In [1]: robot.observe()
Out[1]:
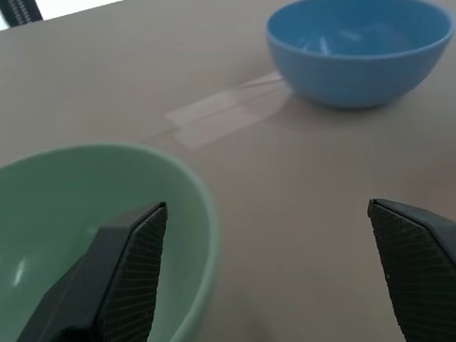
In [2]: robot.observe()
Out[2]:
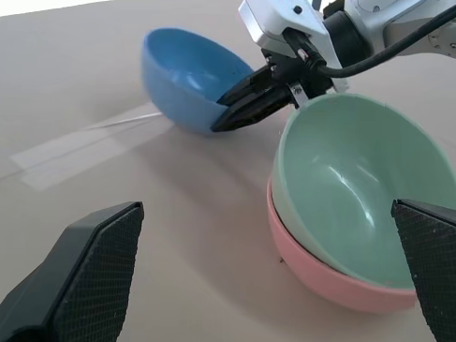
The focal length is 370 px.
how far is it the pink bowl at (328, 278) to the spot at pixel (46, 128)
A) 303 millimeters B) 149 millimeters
A) 303 millimeters
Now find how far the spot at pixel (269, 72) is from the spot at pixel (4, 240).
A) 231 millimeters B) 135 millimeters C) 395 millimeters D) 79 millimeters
A) 231 millimeters
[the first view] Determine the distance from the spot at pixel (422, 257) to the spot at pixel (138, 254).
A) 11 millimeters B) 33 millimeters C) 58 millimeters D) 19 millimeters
C) 58 millimeters
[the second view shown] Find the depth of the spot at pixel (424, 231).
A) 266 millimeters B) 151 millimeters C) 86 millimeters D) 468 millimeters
C) 86 millimeters
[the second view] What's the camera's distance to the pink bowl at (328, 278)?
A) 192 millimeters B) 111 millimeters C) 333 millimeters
A) 192 millimeters
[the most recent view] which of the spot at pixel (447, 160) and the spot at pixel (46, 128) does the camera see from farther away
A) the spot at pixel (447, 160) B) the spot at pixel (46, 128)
B) the spot at pixel (46, 128)
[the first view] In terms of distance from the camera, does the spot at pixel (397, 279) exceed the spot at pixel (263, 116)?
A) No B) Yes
A) No
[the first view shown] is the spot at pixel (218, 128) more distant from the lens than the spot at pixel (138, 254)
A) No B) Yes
B) Yes
